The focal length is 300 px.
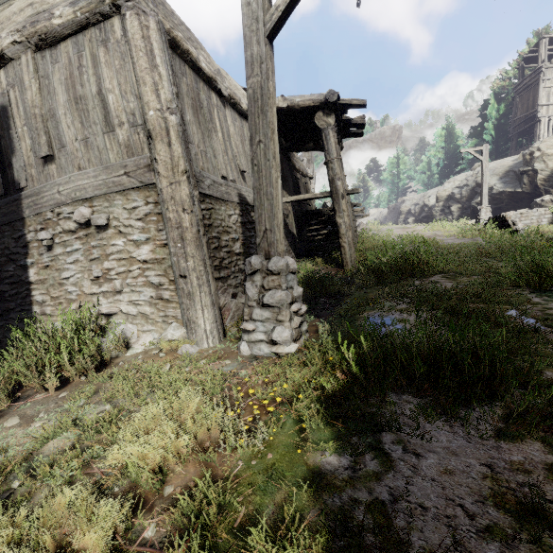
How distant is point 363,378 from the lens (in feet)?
9.22

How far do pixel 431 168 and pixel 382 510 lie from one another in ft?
221

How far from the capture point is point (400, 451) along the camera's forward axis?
6.46ft

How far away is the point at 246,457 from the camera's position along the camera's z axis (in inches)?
86.0

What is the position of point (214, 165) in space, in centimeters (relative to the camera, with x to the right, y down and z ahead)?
(-123, -215, 596)

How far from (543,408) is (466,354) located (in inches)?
26.8

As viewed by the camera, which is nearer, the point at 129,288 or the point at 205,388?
the point at 205,388

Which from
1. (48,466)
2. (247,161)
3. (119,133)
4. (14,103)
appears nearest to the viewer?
(48,466)

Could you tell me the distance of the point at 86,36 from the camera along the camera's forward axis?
4589 millimetres

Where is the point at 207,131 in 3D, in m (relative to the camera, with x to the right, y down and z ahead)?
(-1.35, -2.81, 5.97)

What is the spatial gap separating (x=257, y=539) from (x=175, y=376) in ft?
6.70

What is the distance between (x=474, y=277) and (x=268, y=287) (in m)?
4.83

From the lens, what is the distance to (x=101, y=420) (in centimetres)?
265

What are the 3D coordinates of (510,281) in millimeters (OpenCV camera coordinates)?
(4120, 95, 5420)

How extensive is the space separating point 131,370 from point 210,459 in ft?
6.43

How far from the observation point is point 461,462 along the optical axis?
1.85 metres

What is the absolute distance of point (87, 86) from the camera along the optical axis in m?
4.57

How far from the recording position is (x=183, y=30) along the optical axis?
18.6 ft

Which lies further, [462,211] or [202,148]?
[462,211]

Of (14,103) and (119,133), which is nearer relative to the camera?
(119,133)

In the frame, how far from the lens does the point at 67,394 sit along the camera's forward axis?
3.39 metres

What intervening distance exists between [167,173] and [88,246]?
6.31 feet

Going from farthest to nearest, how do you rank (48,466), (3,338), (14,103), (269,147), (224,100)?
1. (224,100)
2. (3,338)
3. (14,103)
4. (269,147)
5. (48,466)
